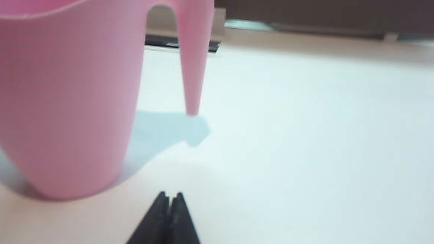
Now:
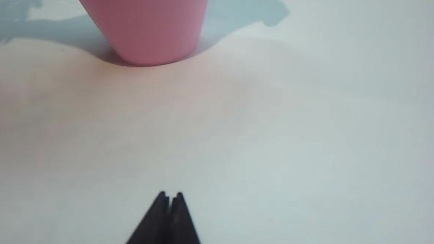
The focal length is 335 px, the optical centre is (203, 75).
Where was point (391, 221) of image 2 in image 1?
out of view
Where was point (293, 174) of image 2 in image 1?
out of view
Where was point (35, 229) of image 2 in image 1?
out of view
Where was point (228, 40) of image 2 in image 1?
[152, 164]
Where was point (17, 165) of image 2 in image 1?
out of view
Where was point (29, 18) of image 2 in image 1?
out of view
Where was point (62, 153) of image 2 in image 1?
out of view
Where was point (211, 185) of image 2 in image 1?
out of view
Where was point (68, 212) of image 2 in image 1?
out of view
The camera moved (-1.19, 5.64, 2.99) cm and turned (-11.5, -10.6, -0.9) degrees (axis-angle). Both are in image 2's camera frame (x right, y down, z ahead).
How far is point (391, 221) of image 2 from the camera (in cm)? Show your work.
Same point in image 1: out of view, so can't triangulate
Depth: about 18.7 cm
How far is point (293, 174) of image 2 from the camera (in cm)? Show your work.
Same point in image 1: out of view, so can't triangulate
Depth: about 21.5 cm
